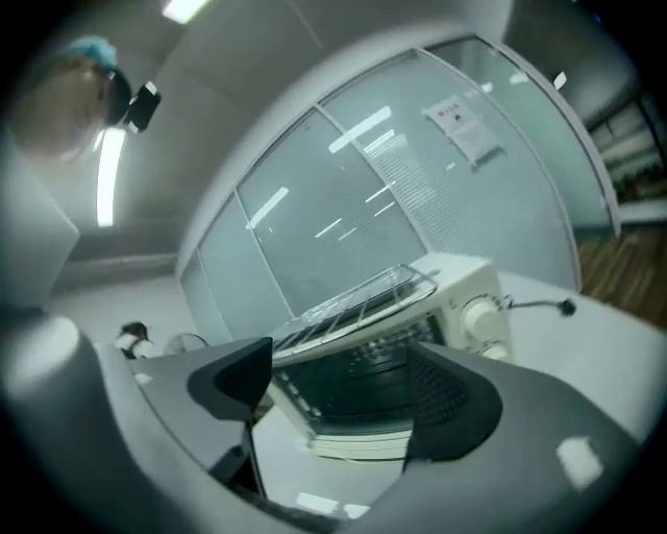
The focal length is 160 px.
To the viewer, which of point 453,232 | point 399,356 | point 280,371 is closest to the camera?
point 280,371

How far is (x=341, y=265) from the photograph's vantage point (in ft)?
3.34

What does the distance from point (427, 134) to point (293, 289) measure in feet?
4.61

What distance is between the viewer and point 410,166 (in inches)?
30.80

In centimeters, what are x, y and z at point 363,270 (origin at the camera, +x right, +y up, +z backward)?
(17.2, -3.4, -97.1)

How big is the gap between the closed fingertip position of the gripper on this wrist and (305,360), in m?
0.15

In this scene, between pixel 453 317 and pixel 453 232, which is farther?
pixel 453 232

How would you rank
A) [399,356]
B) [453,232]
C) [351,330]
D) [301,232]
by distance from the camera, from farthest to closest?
[301,232], [453,232], [399,356], [351,330]

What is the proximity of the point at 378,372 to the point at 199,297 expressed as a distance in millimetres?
2487

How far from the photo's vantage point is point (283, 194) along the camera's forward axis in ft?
3.66

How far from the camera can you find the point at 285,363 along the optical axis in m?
0.23

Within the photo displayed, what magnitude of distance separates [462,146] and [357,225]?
2.708ft

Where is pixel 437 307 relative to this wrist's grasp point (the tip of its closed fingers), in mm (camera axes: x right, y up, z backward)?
(112, 10, -36)

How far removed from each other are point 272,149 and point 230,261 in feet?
3.71

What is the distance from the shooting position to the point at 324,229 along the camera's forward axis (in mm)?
1030

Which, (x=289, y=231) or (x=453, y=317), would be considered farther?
(x=289, y=231)

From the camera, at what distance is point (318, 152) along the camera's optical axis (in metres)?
0.98

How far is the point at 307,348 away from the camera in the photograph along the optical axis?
0.680ft

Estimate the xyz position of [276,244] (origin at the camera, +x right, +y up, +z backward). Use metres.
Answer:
(-0.464, 0.162, -1.185)

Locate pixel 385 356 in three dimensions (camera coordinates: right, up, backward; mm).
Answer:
(144, -266, -410)

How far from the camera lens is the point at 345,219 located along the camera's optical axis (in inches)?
38.30

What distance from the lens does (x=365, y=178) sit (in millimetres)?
894

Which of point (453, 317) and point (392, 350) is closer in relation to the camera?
point (453, 317)

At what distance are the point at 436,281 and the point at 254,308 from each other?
1.53 metres

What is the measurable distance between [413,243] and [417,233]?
0.210ft

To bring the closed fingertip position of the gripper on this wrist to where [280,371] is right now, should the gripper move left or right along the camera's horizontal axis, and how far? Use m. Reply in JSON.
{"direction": "left", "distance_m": 0.107}

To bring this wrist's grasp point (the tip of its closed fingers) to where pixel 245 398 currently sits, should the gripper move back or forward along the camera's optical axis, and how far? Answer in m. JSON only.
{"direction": "back", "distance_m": 0.051}
